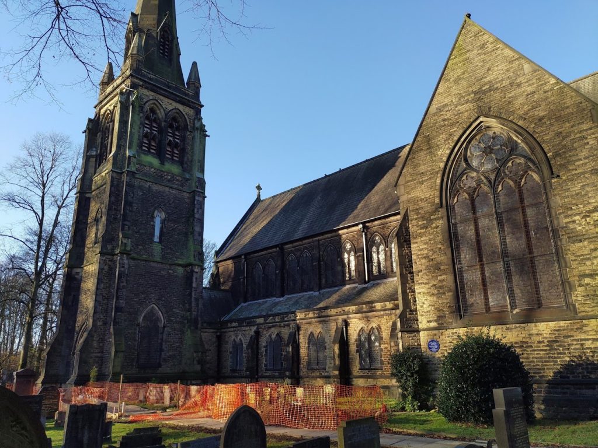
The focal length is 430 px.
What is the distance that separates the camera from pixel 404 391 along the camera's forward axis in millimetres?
15352

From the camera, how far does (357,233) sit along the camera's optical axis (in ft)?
81.3

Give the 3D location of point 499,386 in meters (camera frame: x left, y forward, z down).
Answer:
(-5.45, 11.74, 4.42)

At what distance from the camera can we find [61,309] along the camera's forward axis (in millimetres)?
25391

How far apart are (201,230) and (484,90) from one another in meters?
19.7

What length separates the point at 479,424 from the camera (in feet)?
38.1

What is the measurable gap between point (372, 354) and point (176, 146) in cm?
1963

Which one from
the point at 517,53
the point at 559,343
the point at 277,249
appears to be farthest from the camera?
the point at 277,249

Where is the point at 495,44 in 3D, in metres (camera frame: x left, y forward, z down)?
(-7.41, 16.30, -6.80)

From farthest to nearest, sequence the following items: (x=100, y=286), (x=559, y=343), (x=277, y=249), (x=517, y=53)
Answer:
1. (x=277, y=249)
2. (x=100, y=286)
3. (x=517, y=53)
4. (x=559, y=343)

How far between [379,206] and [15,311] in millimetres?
31740

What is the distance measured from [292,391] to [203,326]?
14.5 meters

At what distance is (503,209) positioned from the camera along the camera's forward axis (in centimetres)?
1503

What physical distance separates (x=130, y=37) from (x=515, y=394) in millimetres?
32074

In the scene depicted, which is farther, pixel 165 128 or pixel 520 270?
pixel 165 128

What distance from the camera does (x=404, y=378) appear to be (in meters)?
15.2

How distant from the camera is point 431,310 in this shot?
15.7 meters

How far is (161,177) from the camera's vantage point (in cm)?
2848

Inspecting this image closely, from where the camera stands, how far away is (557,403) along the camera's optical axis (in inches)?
496

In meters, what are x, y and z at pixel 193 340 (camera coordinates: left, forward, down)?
(6.46, 26.50, 7.18)

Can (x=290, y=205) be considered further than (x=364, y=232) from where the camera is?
Yes

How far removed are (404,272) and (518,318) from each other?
4.40 m

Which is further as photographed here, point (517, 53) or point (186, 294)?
point (186, 294)
